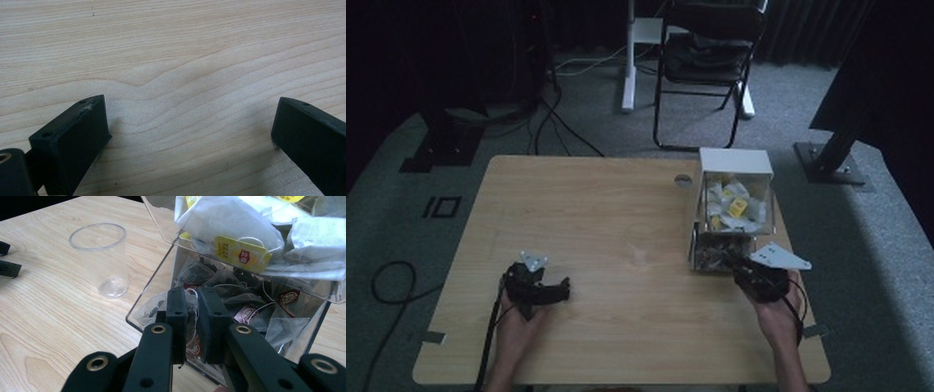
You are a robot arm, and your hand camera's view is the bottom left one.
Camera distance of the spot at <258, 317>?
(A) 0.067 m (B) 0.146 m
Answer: (B)
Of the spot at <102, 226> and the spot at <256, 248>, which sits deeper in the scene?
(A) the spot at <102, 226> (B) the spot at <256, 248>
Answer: (A)
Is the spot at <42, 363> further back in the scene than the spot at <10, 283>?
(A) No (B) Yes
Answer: (A)
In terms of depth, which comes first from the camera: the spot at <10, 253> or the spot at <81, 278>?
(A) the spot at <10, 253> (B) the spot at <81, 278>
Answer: (B)
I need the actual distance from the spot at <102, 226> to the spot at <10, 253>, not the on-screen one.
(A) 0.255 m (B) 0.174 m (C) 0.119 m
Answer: (A)
